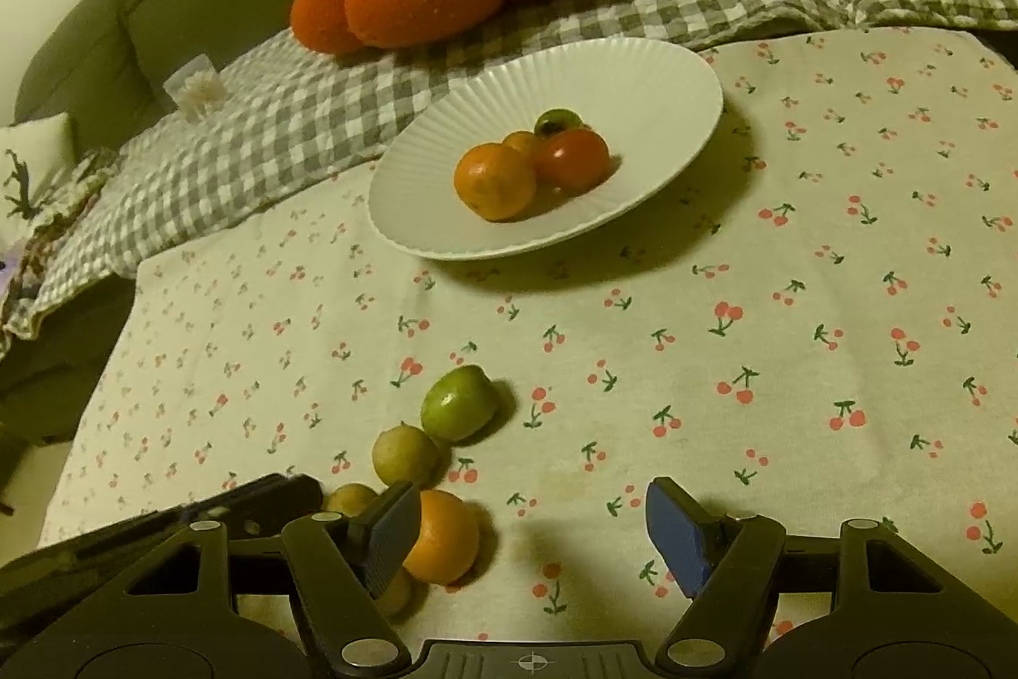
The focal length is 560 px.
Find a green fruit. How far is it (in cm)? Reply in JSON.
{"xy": [457, 408], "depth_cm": 22.6}
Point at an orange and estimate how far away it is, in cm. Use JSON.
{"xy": [444, 552], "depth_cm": 18.8}
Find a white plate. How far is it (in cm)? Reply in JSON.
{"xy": [651, 98], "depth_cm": 30.3}
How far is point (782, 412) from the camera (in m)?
0.190
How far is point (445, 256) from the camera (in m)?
0.250
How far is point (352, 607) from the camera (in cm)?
6.7
